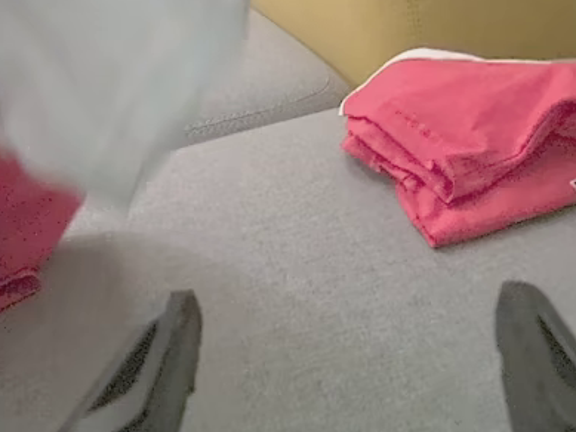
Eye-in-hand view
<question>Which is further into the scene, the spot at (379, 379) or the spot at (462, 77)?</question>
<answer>the spot at (462, 77)</answer>
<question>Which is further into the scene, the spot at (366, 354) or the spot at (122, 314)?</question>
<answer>the spot at (122, 314)</answer>
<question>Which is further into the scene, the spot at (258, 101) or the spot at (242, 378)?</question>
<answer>the spot at (258, 101)</answer>
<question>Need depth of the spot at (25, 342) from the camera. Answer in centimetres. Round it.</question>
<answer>about 32 cm</answer>
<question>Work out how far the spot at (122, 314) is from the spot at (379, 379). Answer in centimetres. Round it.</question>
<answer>about 13 cm</answer>
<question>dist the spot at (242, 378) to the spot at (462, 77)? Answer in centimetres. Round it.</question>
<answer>about 20 cm</answer>
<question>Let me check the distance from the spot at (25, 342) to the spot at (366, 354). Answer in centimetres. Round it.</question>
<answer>about 15 cm</answer>
